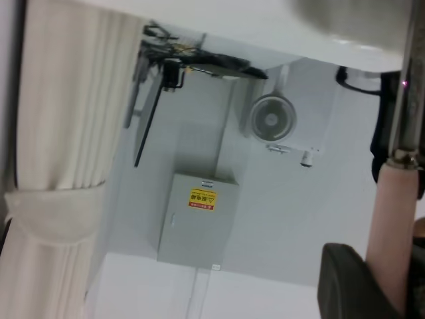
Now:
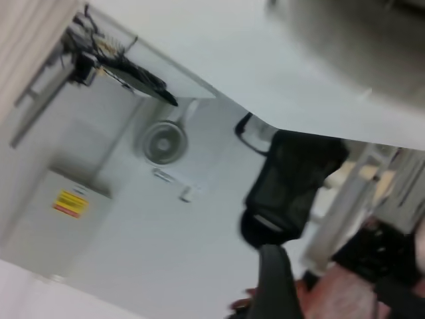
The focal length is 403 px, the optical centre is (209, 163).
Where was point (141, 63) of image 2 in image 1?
[219, 50]
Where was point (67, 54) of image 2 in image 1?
[154, 65]
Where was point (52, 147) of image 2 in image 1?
[170, 153]
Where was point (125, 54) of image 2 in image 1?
[202, 47]
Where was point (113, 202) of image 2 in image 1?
[240, 186]
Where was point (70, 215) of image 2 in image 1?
[204, 209]
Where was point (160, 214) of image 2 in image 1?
[287, 186]
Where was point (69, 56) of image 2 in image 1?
[156, 66]
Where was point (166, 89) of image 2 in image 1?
[251, 66]
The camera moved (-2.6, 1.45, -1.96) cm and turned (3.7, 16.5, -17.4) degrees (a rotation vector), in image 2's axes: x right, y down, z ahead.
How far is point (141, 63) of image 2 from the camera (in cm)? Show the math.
Match in image 1: (219, 50)
Lens distortion: small
With the camera's turn undone = (219, 50) rotated by (-3.7, -16.5, 17.4) degrees = (133, 66)
Shift in x = 133 − 141 = -8 px, too small to triangulate
Depth by eye ≈ 145.9 cm
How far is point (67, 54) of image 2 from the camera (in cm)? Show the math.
Match in image 1: (154, 65)
Lens distortion: small
With the camera's turn undone = (154, 65) rotated by (-3.7, -16.5, 17.4) degrees = (62, 55)
Shift in x = 62 − 67 = -5 px, too small to triangulate
Depth by eye ≈ 206.7 cm
